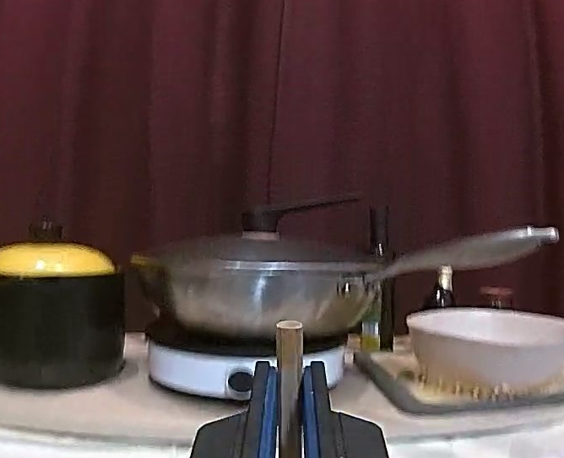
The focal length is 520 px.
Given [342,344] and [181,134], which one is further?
[181,134]

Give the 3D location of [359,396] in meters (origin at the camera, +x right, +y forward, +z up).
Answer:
(0.095, 0.617, -0.207)

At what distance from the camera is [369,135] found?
3.182 ft

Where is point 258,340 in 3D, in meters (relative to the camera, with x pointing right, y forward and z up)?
(-0.025, 0.554, -0.120)

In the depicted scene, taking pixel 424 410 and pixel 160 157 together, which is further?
pixel 160 157

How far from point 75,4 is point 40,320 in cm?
67.9

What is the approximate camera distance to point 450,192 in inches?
39.96

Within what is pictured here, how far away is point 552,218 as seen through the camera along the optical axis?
0.988m

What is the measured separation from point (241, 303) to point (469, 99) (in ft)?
2.291

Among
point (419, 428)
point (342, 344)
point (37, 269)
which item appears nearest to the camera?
point (419, 428)

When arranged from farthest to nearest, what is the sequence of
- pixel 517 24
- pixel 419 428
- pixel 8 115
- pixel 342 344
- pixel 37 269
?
pixel 517 24 → pixel 8 115 → pixel 342 344 → pixel 37 269 → pixel 419 428

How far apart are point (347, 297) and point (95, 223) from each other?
1.912ft

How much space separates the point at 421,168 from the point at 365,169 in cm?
12.4

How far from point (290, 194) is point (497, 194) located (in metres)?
0.425

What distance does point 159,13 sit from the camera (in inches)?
35.99

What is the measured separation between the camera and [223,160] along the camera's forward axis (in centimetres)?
98.3

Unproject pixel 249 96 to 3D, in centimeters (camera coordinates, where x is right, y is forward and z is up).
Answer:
(-6.2, 97.0, 25.2)

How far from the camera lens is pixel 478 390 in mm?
554

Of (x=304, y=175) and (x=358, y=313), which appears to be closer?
(x=358, y=313)

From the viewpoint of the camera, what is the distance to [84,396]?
0.572 m

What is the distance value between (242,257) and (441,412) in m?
0.281

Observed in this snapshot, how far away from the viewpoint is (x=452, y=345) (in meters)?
0.563

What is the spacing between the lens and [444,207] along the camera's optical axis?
1014mm
